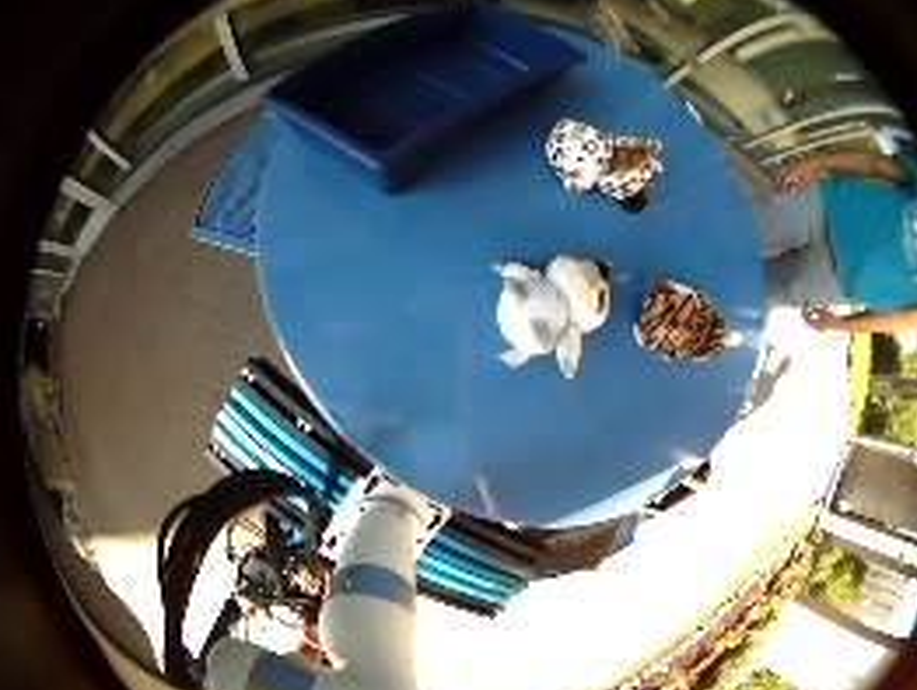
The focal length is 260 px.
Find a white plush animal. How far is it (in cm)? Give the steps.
Position in the image: (544, 309)
Edge pixels: (498, 316), (603, 316)
Apparent size = 603 - 498 = 105 px
Physical size: about 11.5 cm
Depth = focal length * physical size / apparent size = 260 * 11.5 / 105 = 28.5 cm
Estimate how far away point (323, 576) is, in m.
0.347
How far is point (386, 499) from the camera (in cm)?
32.9
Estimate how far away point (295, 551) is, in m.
0.339
